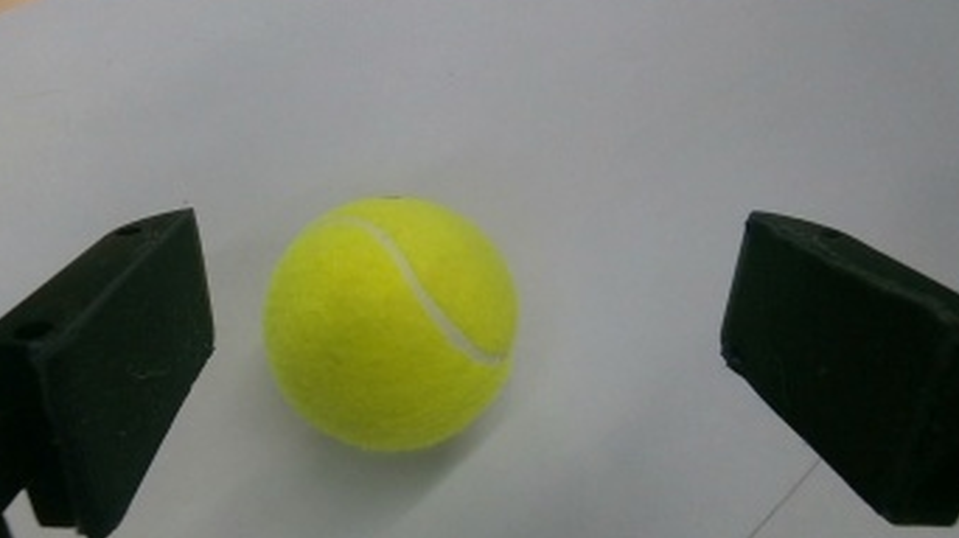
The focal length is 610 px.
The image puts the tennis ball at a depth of 13.1 cm.
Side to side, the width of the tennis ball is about 6.1 cm.
